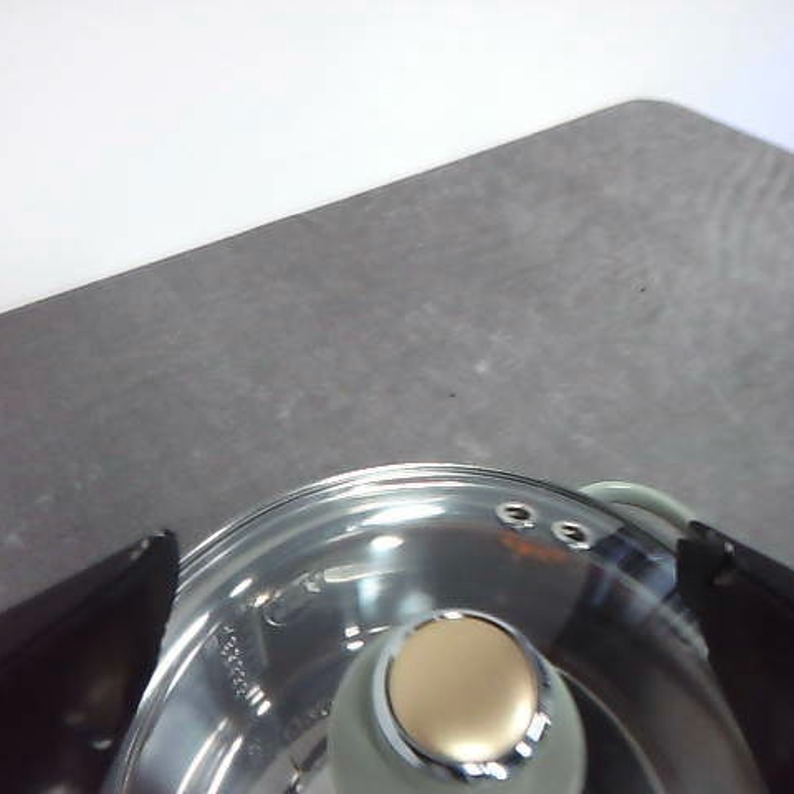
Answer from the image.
how much further does the gripper need to advance to be level with the pale green knob at x=460, y=693
I need it in cm. Round it. Around 4 centimeters forward.
What's the end-effector-frame vertical offset between the gripper's line and the pale green knob at x=460, y=693 in cm? Round it. That's 7 centimeters down, gripper frame.
